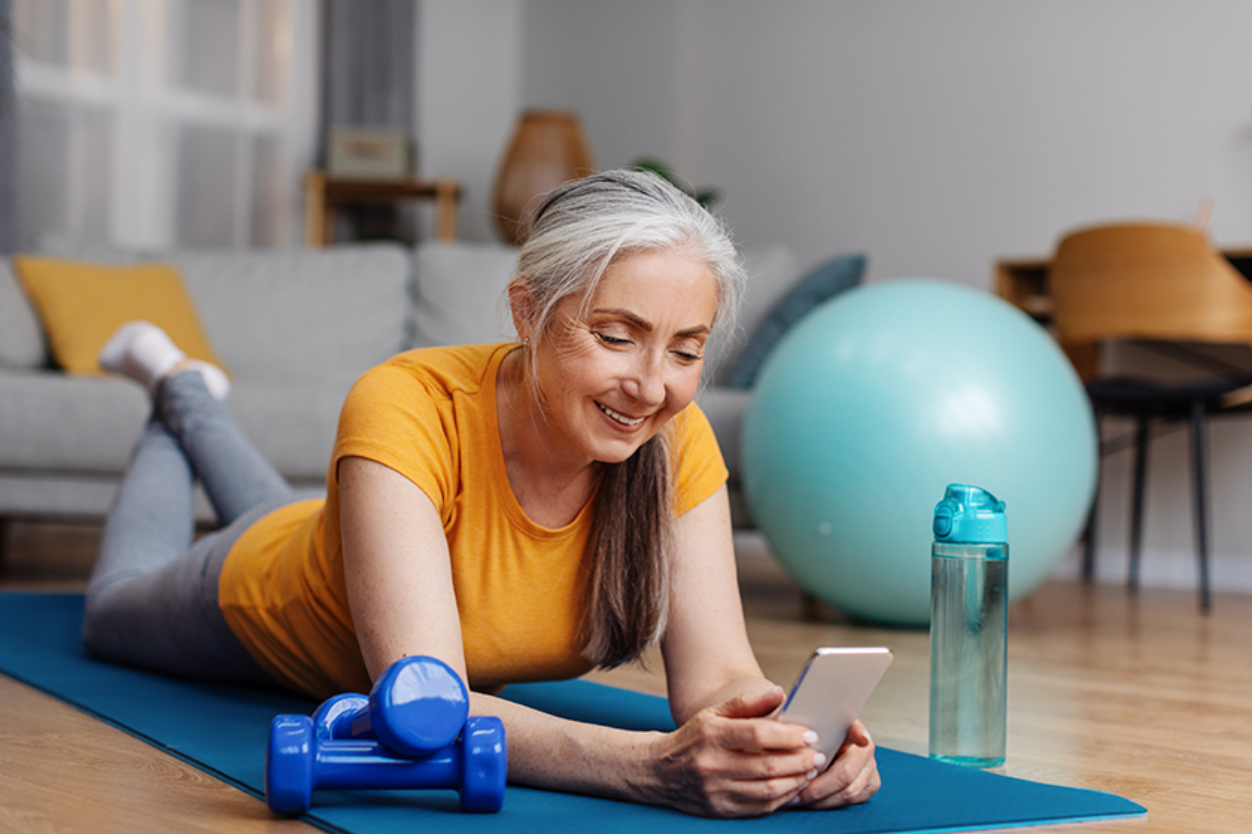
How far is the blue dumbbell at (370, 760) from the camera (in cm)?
104.7
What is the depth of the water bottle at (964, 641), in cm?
128.3
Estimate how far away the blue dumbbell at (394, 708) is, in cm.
101.2
